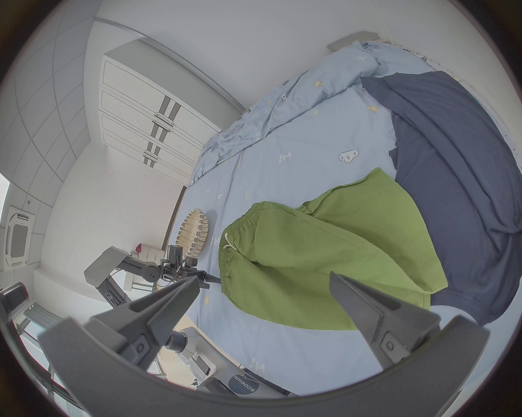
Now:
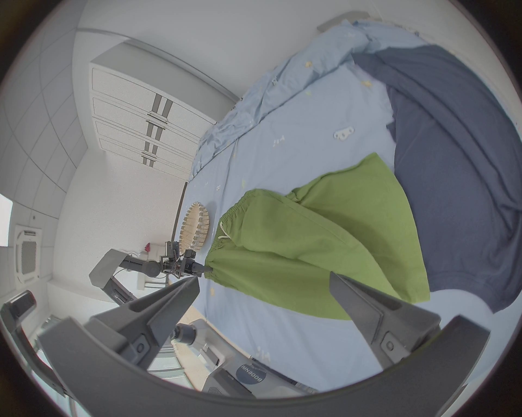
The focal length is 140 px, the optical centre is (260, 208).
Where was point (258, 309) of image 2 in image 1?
[255, 320]
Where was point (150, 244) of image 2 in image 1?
[141, 245]
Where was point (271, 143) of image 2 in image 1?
[276, 158]
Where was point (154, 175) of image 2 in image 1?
[153, 176]
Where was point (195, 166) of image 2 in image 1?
[197, 172]
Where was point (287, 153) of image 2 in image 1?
[292, 170]
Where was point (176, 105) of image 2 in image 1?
[183, 109]
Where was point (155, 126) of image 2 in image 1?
[160, 127]
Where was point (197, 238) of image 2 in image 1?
[195, 245]
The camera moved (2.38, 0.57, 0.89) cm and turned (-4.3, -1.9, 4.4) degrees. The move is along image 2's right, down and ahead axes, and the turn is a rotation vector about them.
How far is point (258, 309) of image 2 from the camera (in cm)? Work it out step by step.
Same point in image 1: (255, 320)
Lens distortion: too large to triangulate
Estimated depth ≈ 31.2 cm
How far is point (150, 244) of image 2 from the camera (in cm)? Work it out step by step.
Same point in image 1: (141, 245)
Lens distortion: too large to triangulate
Estimated depth ≈ 253.0 cm
